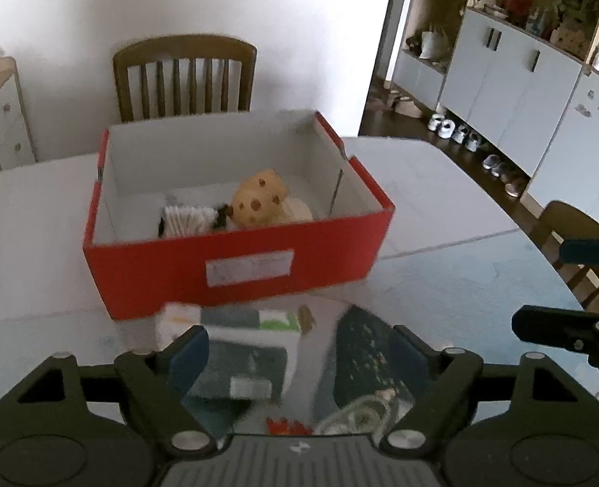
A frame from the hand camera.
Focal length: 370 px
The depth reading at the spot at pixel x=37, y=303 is 32.5 cm.
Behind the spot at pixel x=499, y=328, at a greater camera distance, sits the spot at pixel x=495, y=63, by 152.7 cm.
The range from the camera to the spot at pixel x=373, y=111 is 262.6 cm.
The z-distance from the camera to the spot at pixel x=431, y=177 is 59.9 cm.
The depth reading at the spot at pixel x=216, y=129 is 44.1 cm.
